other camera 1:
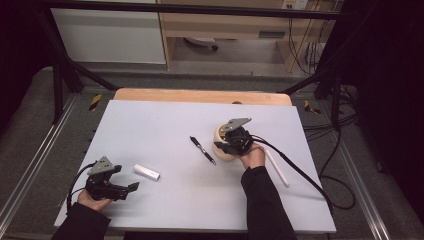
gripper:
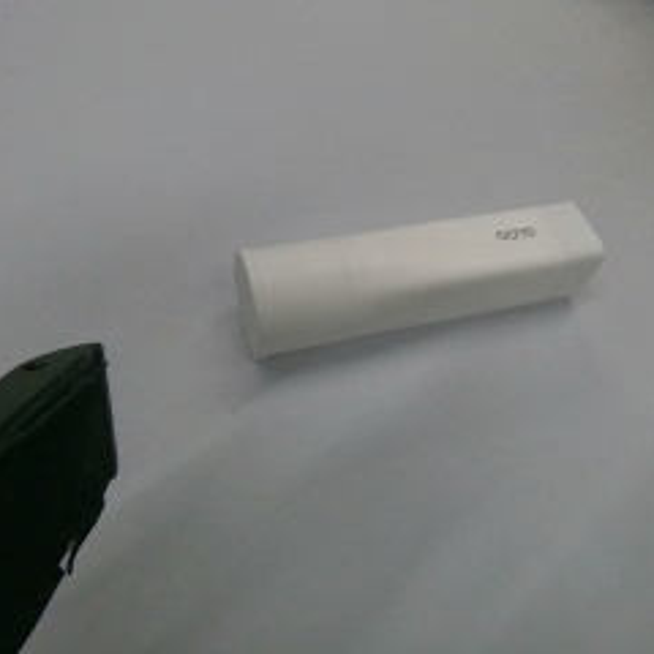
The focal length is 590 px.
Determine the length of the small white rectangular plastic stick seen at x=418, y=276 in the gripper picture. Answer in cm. 9.0
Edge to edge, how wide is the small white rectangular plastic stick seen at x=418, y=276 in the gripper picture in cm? 2.4
